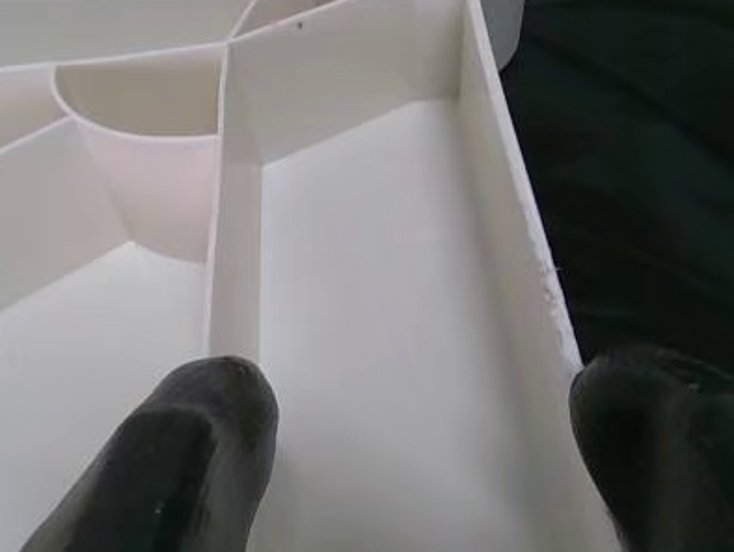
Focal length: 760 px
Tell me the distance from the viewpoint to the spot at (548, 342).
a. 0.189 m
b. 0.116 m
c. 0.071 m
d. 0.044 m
b
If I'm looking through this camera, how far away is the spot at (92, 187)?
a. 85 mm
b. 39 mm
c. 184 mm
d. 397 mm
c
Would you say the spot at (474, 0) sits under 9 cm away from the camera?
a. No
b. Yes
a
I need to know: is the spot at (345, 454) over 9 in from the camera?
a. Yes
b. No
b
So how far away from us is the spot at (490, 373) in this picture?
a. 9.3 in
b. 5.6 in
b
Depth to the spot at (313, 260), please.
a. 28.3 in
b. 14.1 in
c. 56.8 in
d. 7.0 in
d
